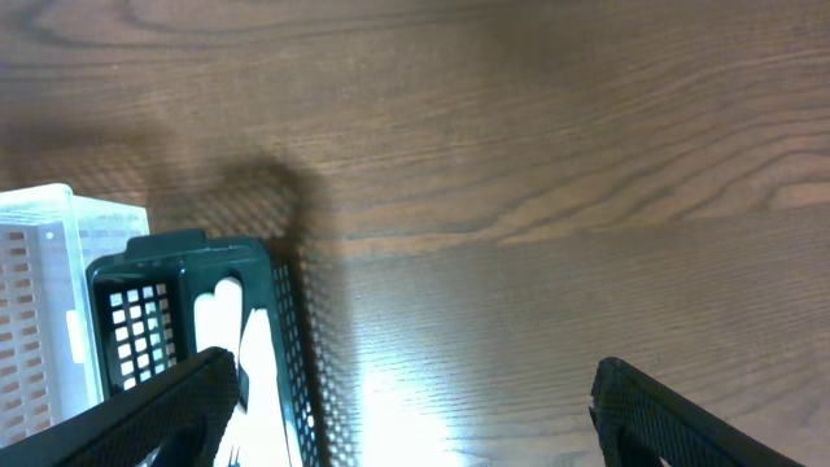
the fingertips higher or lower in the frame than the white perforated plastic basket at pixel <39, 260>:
lower
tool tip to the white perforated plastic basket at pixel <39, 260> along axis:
0.244 m
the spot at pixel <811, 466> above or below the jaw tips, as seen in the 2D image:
below
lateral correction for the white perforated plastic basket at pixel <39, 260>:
left
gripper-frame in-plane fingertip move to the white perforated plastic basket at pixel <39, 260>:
left by 0.324 m; down by 0.101 m
